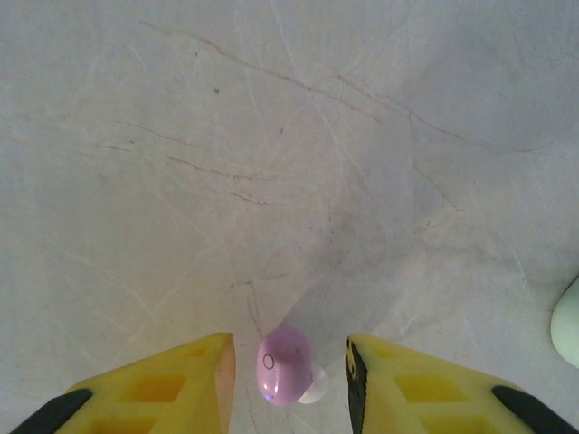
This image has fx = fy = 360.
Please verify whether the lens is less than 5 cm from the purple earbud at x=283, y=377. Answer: Nope
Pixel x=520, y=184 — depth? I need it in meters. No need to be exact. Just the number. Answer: 0.14
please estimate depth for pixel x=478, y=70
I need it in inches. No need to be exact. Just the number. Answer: 5
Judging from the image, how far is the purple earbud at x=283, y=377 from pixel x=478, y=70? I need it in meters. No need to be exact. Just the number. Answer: 0.12
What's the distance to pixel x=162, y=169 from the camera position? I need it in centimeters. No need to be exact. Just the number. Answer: 9
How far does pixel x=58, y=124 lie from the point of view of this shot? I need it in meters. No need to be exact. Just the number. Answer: 0.08
